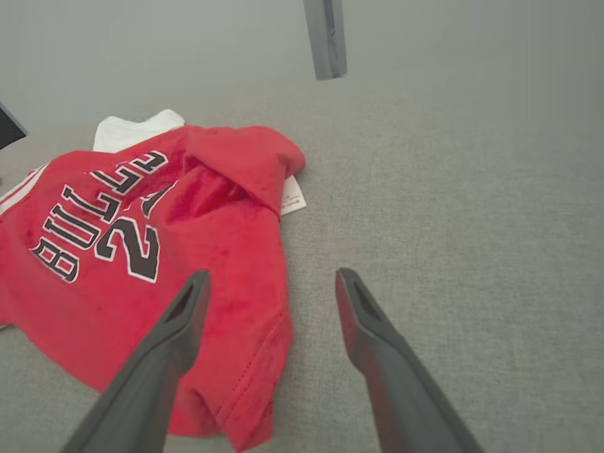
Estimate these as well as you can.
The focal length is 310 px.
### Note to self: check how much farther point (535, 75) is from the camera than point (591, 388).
~0.187m

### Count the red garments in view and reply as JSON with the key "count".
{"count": 1}

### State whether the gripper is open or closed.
The gripper is open.

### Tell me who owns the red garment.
I can't tell who owns it from the photo.

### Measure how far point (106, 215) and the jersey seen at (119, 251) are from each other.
~0.054m

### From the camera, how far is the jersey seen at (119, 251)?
~0.236m

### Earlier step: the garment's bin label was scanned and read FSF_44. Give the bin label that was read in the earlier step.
FSF_44

